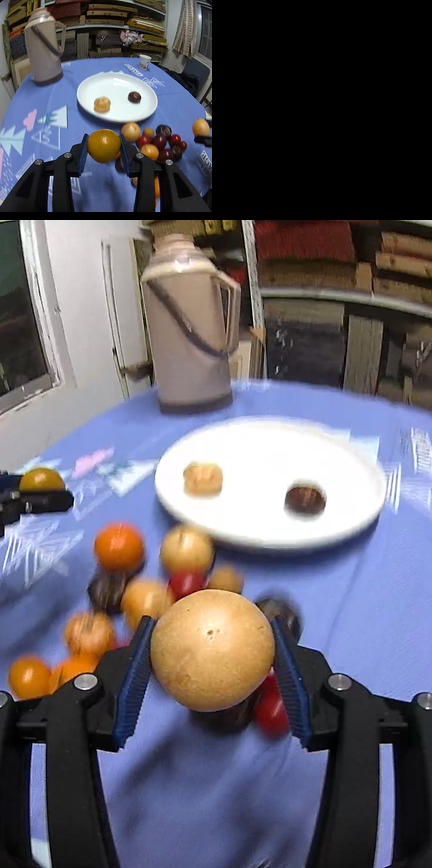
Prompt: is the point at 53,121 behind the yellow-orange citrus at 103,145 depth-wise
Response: yes

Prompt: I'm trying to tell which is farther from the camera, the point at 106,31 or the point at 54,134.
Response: the point at 106,31

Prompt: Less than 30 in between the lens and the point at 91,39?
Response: no

